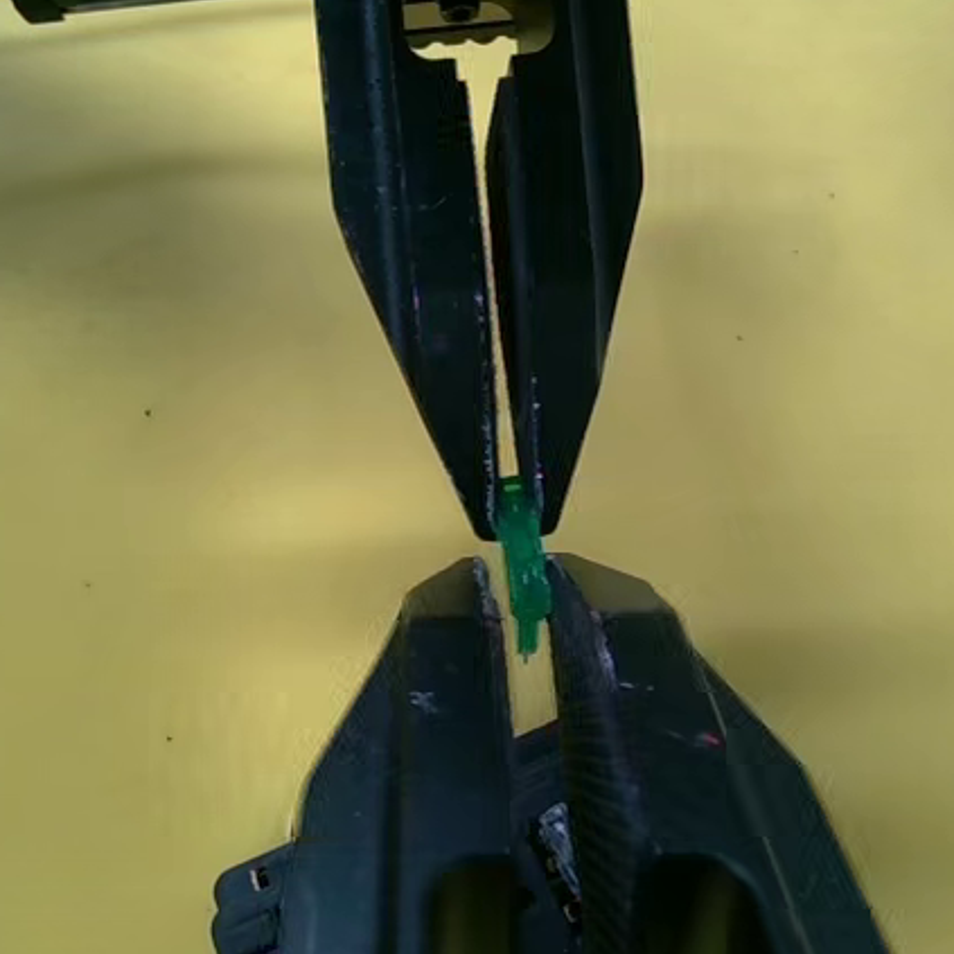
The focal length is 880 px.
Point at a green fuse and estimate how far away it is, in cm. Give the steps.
Pixel: (531, 596)
Edges: (510, 478), (537, 642)
Apparent span = sqrt((537 - 510)**2 + (642 - 478)**2) = 166 px
Actual span ~ 1.8 cm
Distance = focal length * actual span / apparent span = 880 * 1.8 / 166 = 9.5 cm
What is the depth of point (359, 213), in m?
0.092
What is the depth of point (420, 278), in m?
0.092
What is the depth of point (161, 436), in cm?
19.8
